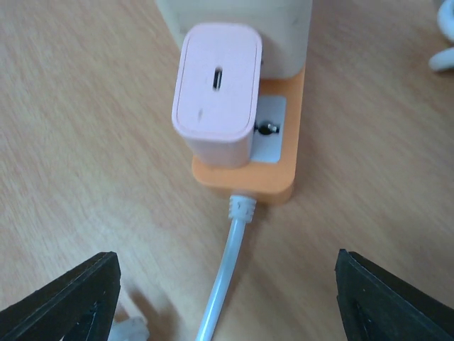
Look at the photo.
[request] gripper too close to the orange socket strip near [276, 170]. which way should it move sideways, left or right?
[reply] left
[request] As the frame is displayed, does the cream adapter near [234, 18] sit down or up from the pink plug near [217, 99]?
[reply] up
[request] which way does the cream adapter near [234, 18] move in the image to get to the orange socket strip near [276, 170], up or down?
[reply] down
